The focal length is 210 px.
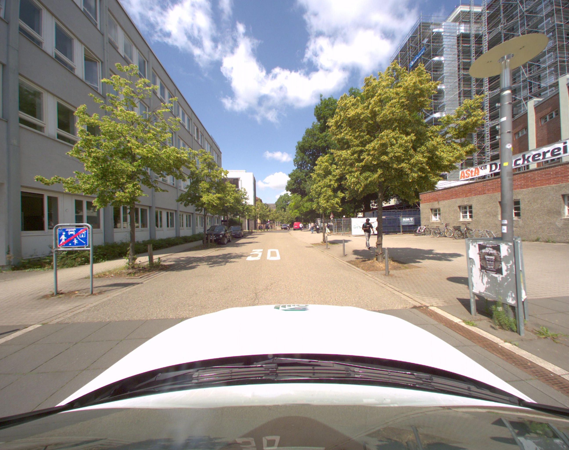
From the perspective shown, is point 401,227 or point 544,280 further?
point 401,227

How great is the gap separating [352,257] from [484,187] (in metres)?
12.6

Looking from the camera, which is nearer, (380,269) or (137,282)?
(137,282)

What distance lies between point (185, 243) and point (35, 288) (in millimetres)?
13249

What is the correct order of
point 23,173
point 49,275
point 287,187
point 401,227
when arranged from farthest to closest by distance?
point 287,187 → point 401,227 → point 23,173 → point 49,275

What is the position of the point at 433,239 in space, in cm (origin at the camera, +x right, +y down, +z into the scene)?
(1068, 115, 1567)

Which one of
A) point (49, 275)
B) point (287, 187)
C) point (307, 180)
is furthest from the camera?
point (287, 187)

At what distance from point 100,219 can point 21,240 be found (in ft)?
14.0

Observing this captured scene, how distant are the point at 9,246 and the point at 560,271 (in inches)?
692

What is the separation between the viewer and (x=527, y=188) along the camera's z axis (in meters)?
12.2

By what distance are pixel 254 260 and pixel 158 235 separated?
44.3 feet

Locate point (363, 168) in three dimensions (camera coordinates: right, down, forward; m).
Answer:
(2.66, -1.93, 7.55)

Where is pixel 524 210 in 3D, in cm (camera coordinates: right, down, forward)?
(1386, -79, 1248)

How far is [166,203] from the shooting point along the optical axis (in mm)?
19509

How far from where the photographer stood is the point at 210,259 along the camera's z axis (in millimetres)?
10006

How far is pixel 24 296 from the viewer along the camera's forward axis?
4.73 meters

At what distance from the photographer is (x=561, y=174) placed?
1086 centimetres

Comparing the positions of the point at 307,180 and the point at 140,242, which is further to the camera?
the point at 307,180

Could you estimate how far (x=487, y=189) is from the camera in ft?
48.0

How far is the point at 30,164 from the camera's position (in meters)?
8.45

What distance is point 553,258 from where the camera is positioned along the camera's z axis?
7.39 meters

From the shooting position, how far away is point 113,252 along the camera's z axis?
10186 mm

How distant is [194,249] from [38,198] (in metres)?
7.63
